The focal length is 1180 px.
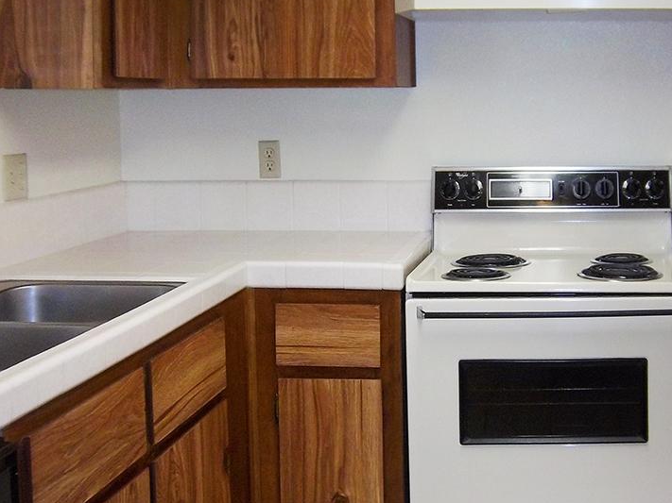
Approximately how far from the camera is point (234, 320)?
2704 millimetres

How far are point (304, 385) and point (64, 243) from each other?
76cm

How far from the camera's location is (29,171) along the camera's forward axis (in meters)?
2.87

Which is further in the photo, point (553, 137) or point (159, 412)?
point (553, 137)

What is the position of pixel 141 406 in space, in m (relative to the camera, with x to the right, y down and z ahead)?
(-0.34, 0.27, 2.09)

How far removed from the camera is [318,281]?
2.77m

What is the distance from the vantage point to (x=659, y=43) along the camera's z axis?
328 centimetres

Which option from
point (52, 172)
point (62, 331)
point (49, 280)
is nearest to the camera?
point (62, 331)

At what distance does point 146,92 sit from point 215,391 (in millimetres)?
1267

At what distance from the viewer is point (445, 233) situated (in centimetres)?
329

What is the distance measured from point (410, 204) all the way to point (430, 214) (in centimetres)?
6

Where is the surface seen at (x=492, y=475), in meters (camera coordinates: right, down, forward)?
(0.37, 0.53, 2.79)

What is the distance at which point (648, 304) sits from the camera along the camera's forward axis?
2.71 m

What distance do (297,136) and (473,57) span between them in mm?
555

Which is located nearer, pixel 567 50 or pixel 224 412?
pixel 224 412

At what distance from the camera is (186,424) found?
7.75ft

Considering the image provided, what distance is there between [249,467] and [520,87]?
133 cm

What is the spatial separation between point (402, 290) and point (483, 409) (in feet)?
1.10

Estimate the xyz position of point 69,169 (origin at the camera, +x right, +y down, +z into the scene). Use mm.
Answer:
(-709, -219, 3125)

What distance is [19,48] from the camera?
2599 mm

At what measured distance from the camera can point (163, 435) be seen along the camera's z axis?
2.21 m

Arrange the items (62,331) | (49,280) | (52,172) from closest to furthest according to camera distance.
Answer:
1. (62,331)
2. (49,280)
3. (52,172)
